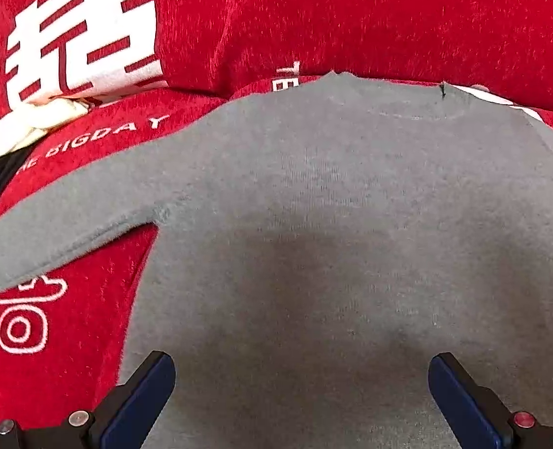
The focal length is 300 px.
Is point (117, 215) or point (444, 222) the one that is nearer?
point (444, 222)

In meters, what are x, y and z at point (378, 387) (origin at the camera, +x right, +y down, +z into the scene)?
(0.051, 0.081, 0.131)

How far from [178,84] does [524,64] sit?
45.5 centimetres

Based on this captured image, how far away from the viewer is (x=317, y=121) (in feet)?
0.891

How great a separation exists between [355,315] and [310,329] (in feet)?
0.085

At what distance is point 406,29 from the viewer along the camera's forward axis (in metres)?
0.267

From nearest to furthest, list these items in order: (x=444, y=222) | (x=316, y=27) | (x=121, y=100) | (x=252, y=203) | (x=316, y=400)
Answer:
(x=316, y=400) → (x=444, y=222) → (x=252, y=203) → (x=316, y=27) → (x=121, y=100)

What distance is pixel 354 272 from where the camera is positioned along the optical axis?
0.555ft

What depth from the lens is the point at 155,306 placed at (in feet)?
0.600

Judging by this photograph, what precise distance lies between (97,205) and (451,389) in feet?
0.968

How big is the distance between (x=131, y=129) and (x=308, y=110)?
0.734 ft

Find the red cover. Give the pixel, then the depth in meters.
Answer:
[66, 364], 0.183 meters

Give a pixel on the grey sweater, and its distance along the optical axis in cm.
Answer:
[346,236], 18.1 cm

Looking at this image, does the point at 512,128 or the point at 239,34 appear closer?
the point at 512,128

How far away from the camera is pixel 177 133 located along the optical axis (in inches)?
12.63

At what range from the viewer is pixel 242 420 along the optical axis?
13.4cm

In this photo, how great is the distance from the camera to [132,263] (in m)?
0.241

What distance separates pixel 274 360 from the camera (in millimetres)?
150

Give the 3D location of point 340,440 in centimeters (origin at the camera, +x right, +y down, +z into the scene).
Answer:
(3.0, 10.6, 12.0)
